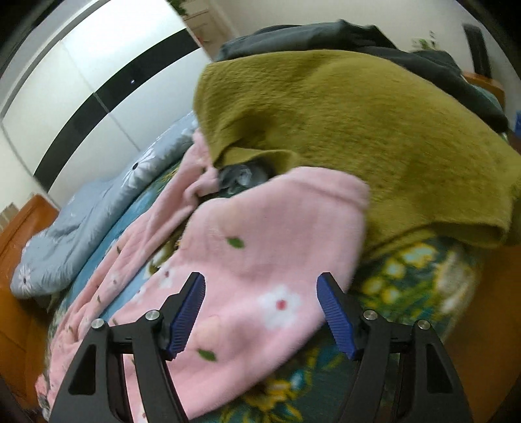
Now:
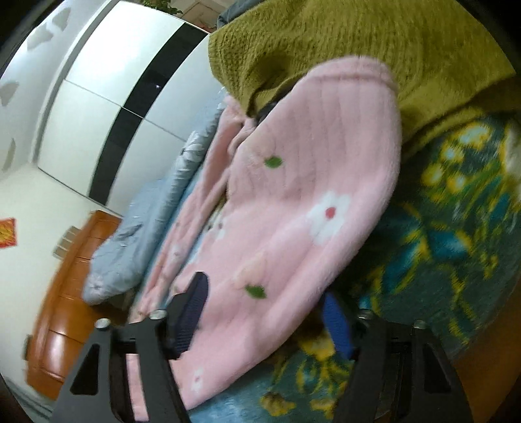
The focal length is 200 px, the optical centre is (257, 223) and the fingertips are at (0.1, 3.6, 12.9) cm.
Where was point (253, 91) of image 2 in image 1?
[227, 144]
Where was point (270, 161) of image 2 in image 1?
[233, 241]
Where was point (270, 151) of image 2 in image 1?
[235, 232]
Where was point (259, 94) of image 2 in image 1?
[232, 149]
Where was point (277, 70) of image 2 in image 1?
[258, 130]
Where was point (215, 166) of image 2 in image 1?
[169, 205]
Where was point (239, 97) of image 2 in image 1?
[210, 142]
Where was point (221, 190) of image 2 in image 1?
[169, 233]
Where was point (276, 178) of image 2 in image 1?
[235, 257]
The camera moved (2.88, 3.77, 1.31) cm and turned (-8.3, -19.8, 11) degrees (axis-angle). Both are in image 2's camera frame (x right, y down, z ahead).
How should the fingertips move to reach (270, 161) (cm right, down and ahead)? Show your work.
In image 1: (233, 241)
Lens distortion: small
With the camera's turn undone = (233, 241) rotated by (8.3, 19.8, -11) degrees = (304, 209)
Shift in y = 209 - 161 = 48 px
Pixels from centre = 209 - 223 = -14 px
Depth = (focal length * move down - pixels from centre * move ahead) / shift = (200 * 3.77 - (-14) * 1.31) / 48 = (754 - (-18.34)) / 48 = 772.34 / 48 = 16.1 cm
Right of the camera = (x - centre x) * depth / focal length = (270 - 257) * 16.1 / 200 = 1.0 cm
Down from the camera = (y - centre y) * depth / focal length = (161 - 223) * 16.1 / 200 = -5.0 cm
Offset = (right, down, depth) - fingertips = (1.0, -5.0, 16.1) - (0.1, 3.6, 12.9) = (0.9, -8.6, 3.2) cm
Between the fingers? no
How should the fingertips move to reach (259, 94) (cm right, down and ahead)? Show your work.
In image 1: (232, 149)
Lens distortion: too large to triangulate
Depth by eye: about 23.1 cm
Right of the camera: about 0.3 cm
Down from the camera: about -17.5 cm
Offset = (right, down, depth) - fingertips = (0.3, -17.5, 23.1) - (0.1, 3.6, 12.9) = (0.2, -21.1, 10.2) cm
Between the fingers? no
